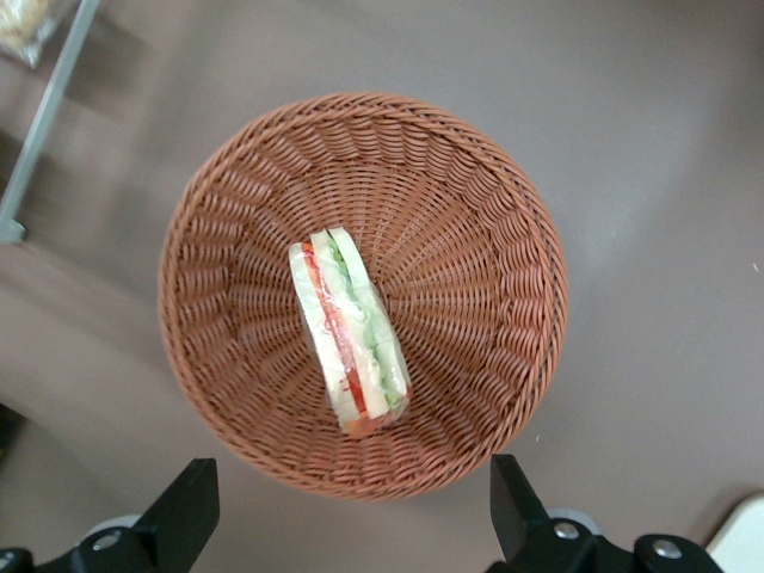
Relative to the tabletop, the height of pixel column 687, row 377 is zero centimetres.
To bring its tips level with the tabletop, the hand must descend twenty-three centimetres.
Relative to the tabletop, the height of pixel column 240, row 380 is two centimetres.
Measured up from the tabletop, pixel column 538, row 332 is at five centimetres.
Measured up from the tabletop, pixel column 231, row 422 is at five centimetres.
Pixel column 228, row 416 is five centimetres above the tabletop.
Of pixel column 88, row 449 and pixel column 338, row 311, pixel column 338, row 311 is higher.
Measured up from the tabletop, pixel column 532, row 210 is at five centimetres.
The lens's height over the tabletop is thirty-eight centimetres.
